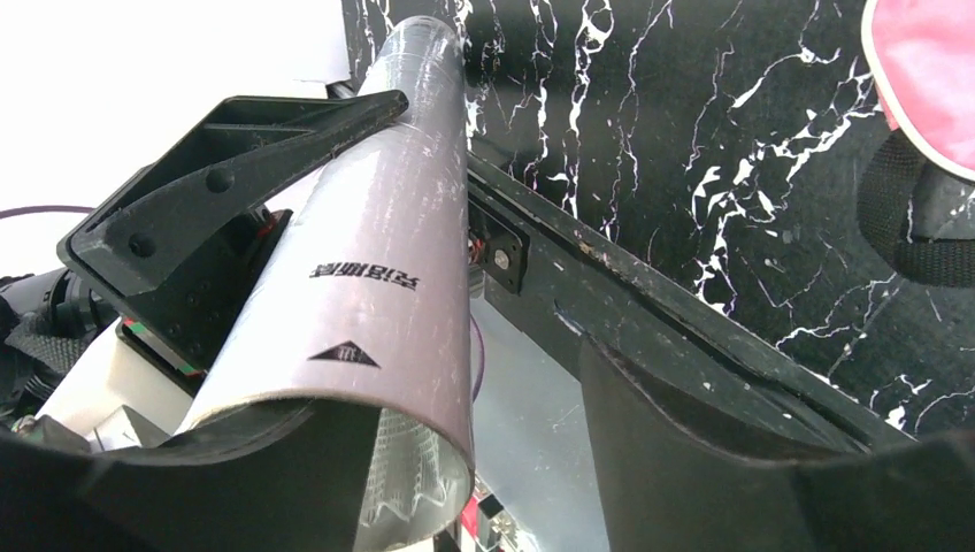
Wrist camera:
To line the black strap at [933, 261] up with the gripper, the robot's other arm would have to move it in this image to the left.
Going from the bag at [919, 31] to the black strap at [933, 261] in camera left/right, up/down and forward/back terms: 2in to the right, 3in down and 1in forward.
